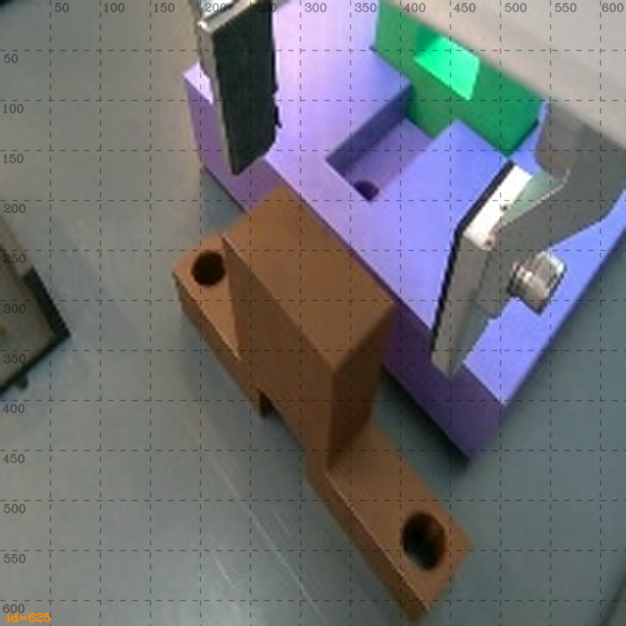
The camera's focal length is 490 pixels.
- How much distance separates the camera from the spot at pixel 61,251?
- 30.3 cm
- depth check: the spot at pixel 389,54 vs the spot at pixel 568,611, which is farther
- The spot at pixel 389,54
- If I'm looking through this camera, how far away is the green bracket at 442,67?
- 28.6 cm
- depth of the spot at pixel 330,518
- 23.6 cm
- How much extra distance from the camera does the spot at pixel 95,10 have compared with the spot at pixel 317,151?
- 14.7 cm
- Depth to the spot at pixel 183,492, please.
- 24.0 cm
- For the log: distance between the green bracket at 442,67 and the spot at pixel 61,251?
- 24.5 cm
